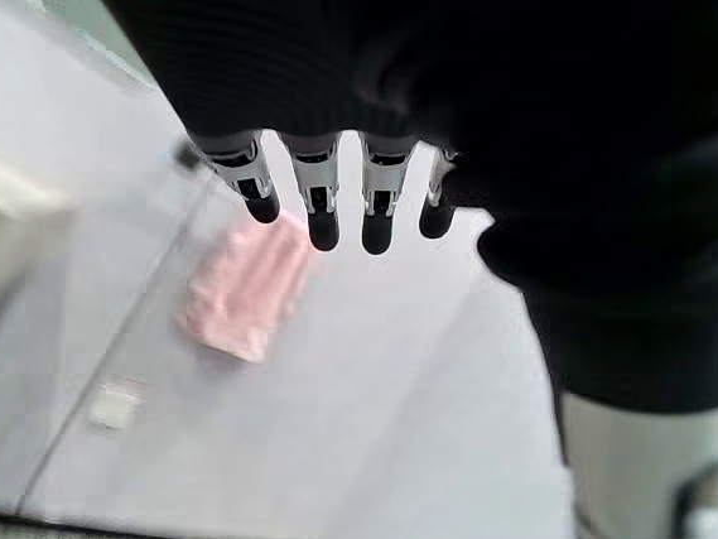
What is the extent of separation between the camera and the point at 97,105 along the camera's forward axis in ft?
2.161

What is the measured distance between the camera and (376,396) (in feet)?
3.229

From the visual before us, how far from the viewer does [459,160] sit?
0.234ft

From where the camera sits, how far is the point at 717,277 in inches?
2.35

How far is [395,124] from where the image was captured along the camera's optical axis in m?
0.094

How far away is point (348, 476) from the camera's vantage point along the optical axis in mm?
997

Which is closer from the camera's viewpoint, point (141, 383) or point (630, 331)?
point (630, 331)

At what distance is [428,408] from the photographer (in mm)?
995

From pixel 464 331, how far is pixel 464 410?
21.6 cm

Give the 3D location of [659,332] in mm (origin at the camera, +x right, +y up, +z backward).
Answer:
(56, -12, -73)

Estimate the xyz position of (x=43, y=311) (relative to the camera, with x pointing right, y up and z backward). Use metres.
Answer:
(-0.537, -0.072, -0.671)

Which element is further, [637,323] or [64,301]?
[64,301]

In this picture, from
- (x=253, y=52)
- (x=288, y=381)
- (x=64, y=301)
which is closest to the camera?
(x=253, y=52)

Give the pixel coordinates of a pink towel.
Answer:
[244, 288]

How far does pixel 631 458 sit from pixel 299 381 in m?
0.858

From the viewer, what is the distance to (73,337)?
69.5 centimetres

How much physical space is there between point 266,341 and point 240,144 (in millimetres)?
762

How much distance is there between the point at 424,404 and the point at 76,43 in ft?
3.276
